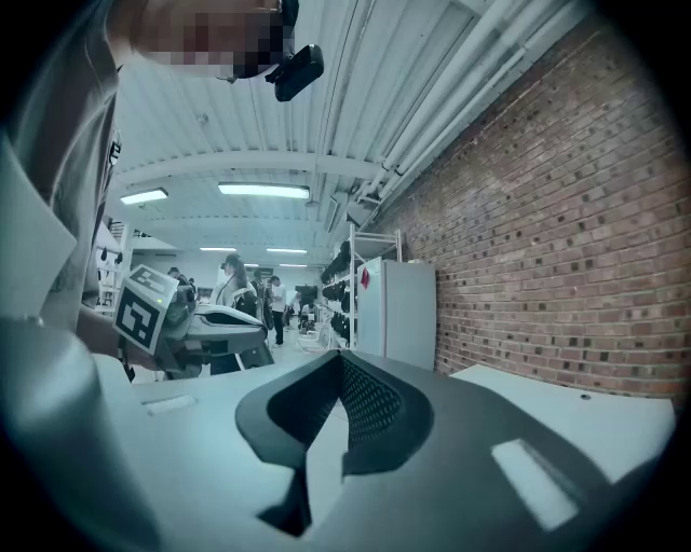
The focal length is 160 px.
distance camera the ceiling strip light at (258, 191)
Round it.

1.8 m

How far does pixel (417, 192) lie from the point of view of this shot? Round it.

1.6 m

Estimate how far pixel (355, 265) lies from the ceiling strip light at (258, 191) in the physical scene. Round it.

1.6 m

